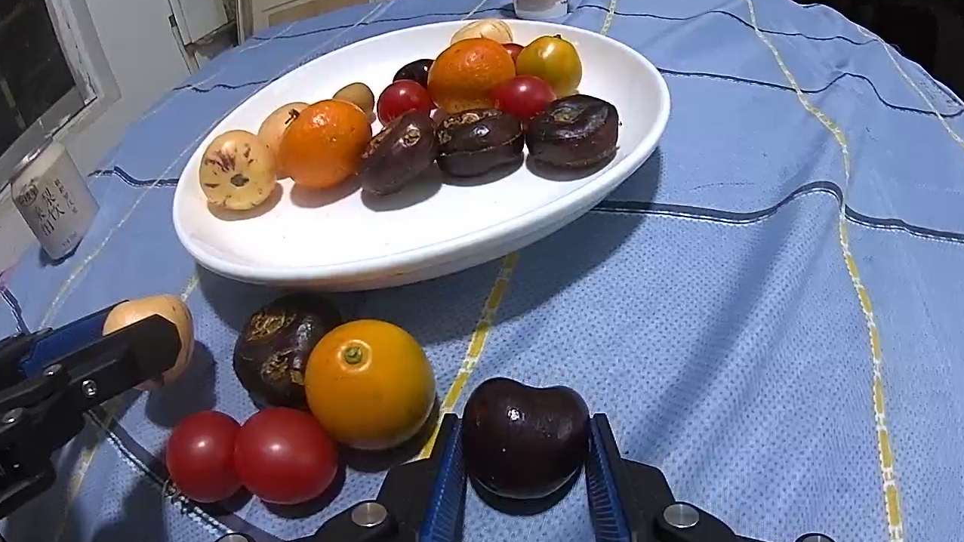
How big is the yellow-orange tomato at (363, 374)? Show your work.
Physical size ≈ 3.5 cm
Opposite edges: (336, 327), (402, 443)
Size in pixels = √((402 - 336)² + (443 - 327)²) = 133 px
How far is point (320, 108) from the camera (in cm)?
18.2
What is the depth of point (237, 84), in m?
0.387
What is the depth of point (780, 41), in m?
0.343
